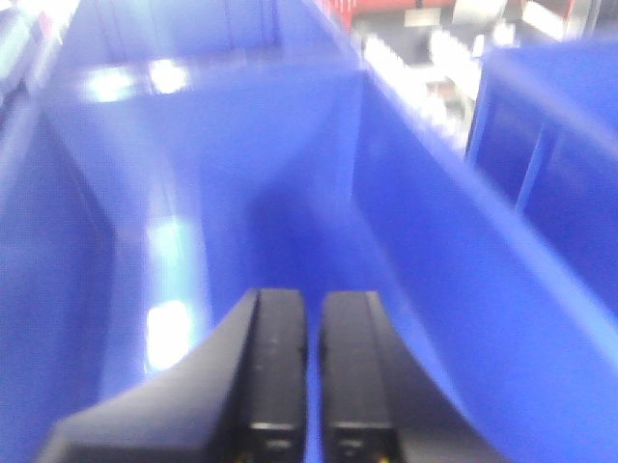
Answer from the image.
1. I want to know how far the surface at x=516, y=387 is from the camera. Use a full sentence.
The distance between the lens and the surface at x=516, y=387 is 32.2 centimeters.
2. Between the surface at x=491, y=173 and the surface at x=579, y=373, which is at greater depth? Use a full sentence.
Checking the surface at x=491, y=173 against the surface at x=579, y=373, the farther from the camera turns out to be the surface at x=491, y=173.
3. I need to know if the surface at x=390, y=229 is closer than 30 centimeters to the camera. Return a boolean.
false
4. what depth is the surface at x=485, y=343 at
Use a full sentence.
From where the picture was taken, the surface at x=485, y=343 is about 35.1 centimeters away.
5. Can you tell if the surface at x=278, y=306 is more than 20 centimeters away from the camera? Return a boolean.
false
